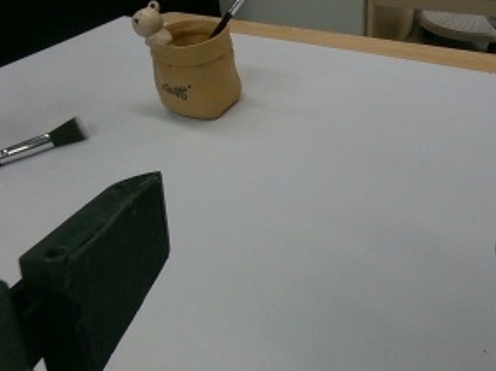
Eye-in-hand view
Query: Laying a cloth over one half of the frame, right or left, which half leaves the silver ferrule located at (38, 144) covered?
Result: left
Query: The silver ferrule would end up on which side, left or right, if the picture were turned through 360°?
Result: left
